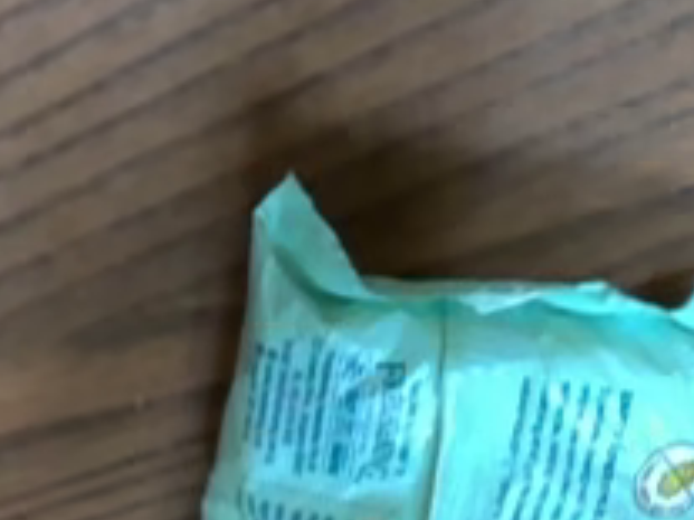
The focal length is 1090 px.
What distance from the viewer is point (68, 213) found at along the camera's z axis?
18.1 centimetres

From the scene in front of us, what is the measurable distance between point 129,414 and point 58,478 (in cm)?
1.7

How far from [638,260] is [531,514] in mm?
48

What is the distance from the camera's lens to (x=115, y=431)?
190 mm

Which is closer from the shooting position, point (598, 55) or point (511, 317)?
point (511, 317)

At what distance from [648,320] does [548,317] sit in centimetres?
1.5

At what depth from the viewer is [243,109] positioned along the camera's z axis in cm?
17.5

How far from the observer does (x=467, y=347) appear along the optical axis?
5.79 inches

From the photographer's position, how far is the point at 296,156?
0.579 feet

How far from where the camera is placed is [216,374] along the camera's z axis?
18.6 centimetres

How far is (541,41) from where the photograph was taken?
169mm

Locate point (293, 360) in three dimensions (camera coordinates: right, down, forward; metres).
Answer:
(-0.007, 0.014, 0.150)

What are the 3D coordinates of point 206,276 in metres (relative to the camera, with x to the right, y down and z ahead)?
(-0.022, 0.003, 0.182)

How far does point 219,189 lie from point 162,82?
0.062 feet

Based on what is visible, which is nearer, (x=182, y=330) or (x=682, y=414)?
(x=682, y=414)

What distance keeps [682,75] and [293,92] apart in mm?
62

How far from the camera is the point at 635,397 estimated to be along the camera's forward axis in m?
0.15

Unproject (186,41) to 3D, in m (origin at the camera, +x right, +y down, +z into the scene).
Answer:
(-0.024, -0.034, 0.173)

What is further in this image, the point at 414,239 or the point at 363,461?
the point at 414,239

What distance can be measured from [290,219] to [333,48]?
0.03 metres

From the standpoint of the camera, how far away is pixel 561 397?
0.486ft
